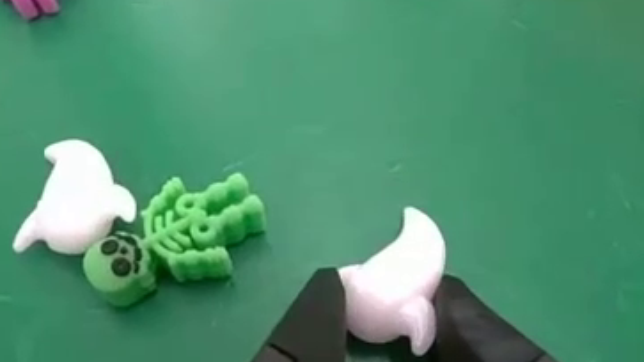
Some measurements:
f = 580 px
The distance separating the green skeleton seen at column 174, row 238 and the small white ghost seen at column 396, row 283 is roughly 1.6 inches.
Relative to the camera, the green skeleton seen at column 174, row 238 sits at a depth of 4.2 inches.
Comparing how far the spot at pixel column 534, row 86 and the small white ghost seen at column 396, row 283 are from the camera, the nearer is the small white ghost seen at column 396, row 283.
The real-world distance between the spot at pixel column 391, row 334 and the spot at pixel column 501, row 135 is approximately 2.0 inches.
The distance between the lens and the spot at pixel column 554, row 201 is 4.5 inches.
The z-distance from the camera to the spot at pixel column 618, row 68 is 5.3 inches.
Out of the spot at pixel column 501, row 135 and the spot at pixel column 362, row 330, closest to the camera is the spot at pixel column 362, row 330.
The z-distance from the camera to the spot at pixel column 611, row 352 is 3.9 inches.
